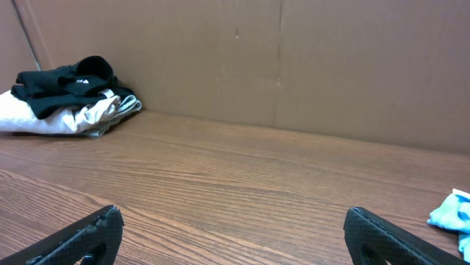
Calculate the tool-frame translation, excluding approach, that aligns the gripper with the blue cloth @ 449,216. Right: 0.29 meters and down: 0.17 meters.
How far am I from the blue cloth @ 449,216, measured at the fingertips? 0.38 meters.
